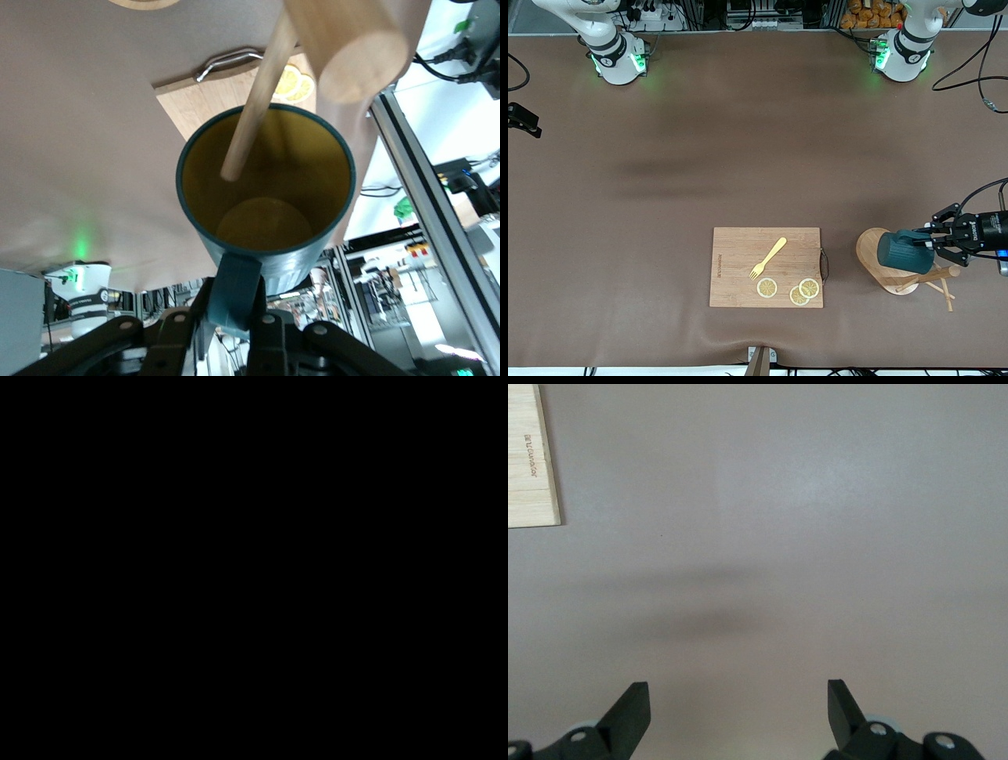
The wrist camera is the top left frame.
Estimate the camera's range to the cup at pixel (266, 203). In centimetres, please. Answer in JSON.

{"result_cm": 21.9}

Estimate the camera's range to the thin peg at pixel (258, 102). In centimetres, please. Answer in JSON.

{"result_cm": 12.6}

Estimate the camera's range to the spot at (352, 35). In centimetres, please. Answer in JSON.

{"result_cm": 7.3}

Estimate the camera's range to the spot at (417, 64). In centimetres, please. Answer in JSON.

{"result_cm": 52.5}

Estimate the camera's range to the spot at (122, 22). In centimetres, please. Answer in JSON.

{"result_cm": 34.7}

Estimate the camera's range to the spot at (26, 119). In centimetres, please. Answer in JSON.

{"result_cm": 44.3}

